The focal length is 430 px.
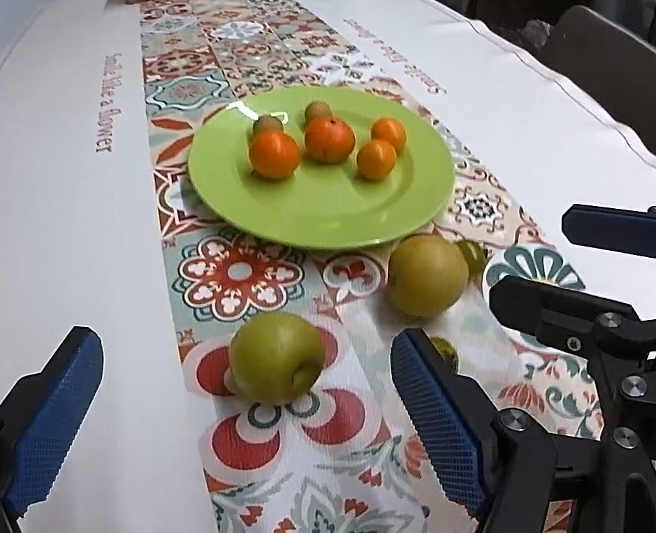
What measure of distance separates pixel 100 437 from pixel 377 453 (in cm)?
14.9

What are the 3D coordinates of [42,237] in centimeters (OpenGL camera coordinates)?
(-22.5, 1.8, -28.6)

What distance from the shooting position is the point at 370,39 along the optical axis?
564mm

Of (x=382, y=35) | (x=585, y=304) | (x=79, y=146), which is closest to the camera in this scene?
(x=585, y=304)

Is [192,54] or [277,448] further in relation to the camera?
[192,54]

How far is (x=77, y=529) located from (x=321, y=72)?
0.500 meters

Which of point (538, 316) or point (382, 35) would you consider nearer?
point (538, 316)

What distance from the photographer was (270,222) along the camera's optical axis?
28.9 cm

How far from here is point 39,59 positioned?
1.729ft

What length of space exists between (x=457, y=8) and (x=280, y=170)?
676 mm

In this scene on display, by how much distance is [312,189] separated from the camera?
33.1 centimetres

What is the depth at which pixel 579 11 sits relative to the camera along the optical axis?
504mm

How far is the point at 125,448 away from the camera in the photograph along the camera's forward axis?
199 mm

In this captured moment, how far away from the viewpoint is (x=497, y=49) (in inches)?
23.11

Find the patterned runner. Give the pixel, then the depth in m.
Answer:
(322, 527), 0.185 m

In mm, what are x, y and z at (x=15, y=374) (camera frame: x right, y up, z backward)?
(-191, -75, -213)

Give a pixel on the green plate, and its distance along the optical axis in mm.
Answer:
(322,218), 307 mm

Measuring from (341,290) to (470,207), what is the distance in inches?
5.43

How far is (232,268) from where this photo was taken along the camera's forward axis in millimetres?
284
